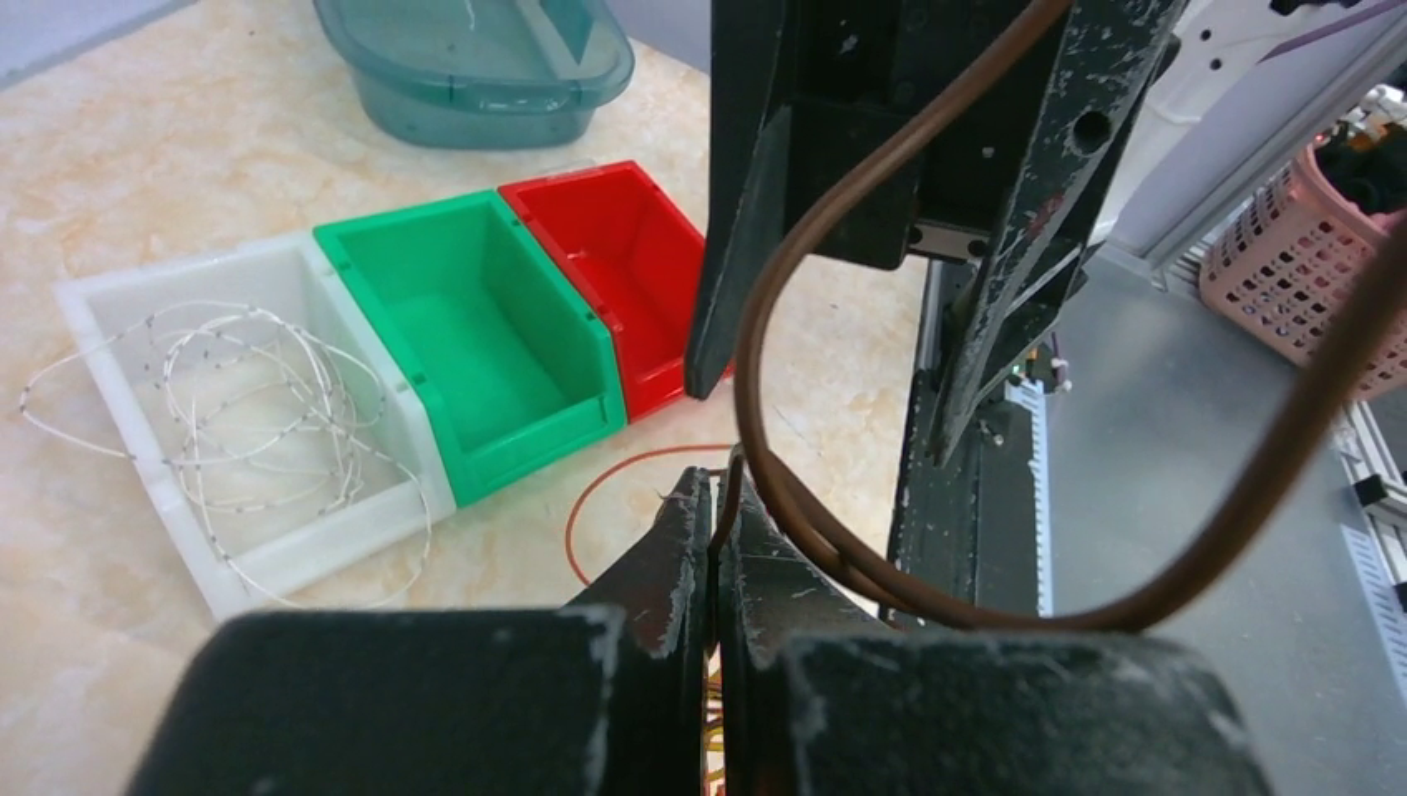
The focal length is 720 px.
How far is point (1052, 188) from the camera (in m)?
0.160
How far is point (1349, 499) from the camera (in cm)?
75.2
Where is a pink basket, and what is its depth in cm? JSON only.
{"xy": [1281, 264], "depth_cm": 80.8}
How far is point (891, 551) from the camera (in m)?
0.519
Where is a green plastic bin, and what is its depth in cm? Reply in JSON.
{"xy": [495, 339], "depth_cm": 51.0}
